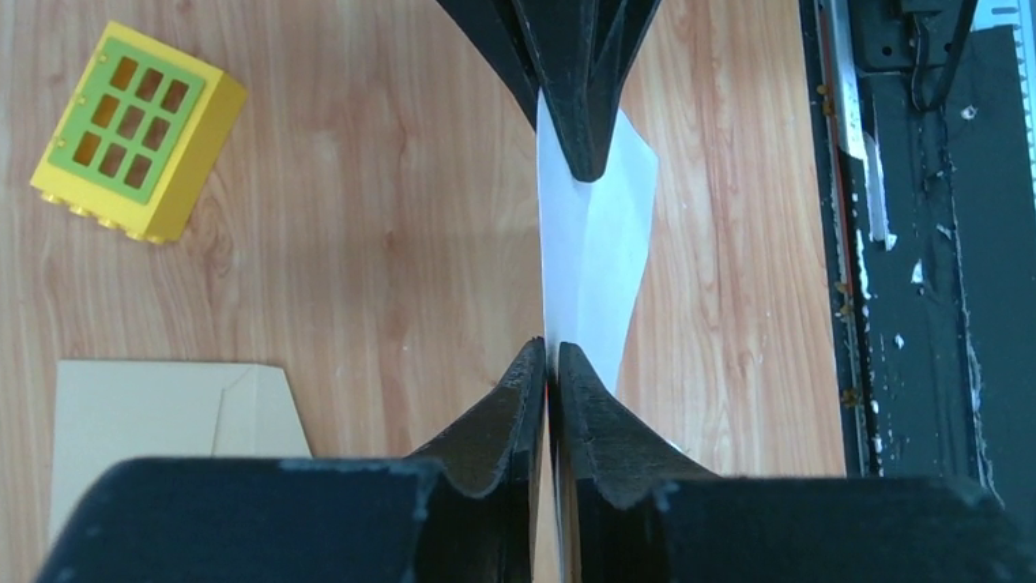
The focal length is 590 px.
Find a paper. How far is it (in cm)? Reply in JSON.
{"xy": [139, 409], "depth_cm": 33.0}
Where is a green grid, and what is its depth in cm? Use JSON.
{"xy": [98, 86], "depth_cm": 30.3}
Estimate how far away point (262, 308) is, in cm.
33.8
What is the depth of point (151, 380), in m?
0.33
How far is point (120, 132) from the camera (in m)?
0.30
